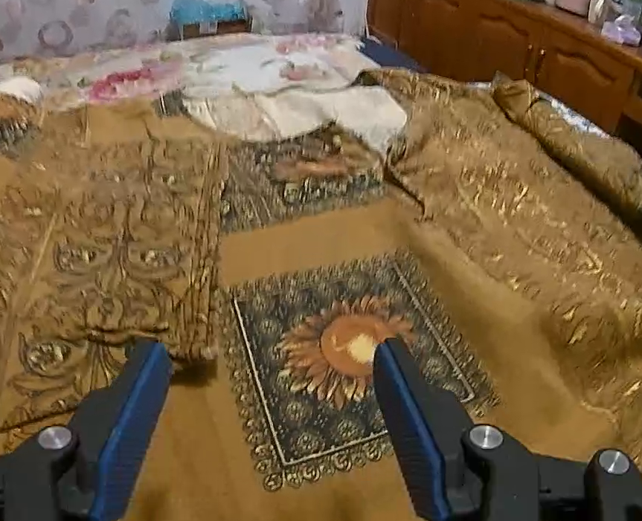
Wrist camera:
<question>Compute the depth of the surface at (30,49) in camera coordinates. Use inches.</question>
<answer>60.5 inches</answer>
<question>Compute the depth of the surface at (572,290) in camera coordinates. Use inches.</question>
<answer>7.9 inches</answer>
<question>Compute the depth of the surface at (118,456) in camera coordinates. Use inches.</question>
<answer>2.8 inches</answer>
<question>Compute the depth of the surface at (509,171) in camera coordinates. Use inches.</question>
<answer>12.1 inches</answer>
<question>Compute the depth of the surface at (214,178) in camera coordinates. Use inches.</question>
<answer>10.3 inches</answer>
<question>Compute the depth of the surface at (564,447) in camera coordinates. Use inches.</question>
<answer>6.0 inches</answer>
